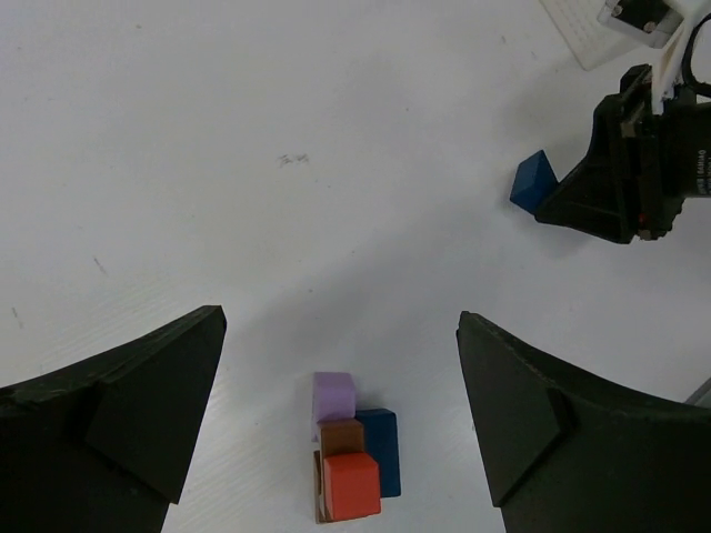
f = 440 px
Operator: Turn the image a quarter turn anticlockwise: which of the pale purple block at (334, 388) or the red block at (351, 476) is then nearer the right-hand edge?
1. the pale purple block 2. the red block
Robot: 2. the red block
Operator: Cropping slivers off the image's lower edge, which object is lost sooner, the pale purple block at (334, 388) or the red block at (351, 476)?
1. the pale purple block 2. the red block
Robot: 2. the red block
